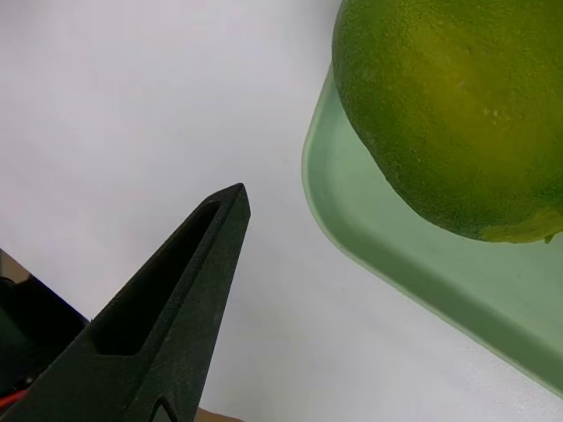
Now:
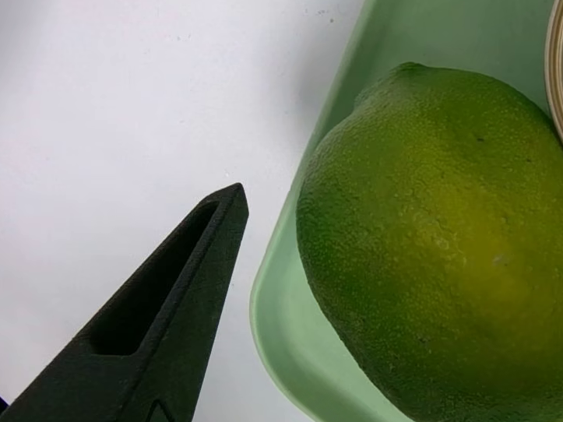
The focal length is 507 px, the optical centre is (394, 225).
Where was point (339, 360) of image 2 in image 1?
[385, 219]
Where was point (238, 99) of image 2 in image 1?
out of view
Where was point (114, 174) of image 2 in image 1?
[167, 70]
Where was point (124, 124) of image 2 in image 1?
[175, 20]
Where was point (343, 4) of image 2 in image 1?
out of view
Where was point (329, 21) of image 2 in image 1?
out of view
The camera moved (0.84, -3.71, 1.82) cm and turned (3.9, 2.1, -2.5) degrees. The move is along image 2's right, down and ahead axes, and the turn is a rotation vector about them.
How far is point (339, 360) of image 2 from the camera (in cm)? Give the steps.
Match in image 1: (385, 219)
Lens distortion: small
Without the rotation = (385, 219) rotated by (-3.9, -2.1, 2.5) degrees = (366, 253)
Disparity in y = 253 - 360 = -107 px
Pixels from centre = 253 - 225 = 28 px
Depth = (focal length · move down - pixels from centre · move ahead) / disparity = (507 · (-3.71) - 28 · 1.82) / (-107) = (-1880.97 - 50.96) / (-107) = -1931.93 / (-107) = 18.1 cm
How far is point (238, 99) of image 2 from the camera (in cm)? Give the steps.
Match in image 1: out of view, so can't triangulate
Depth by eye ≈ 17.0 cm
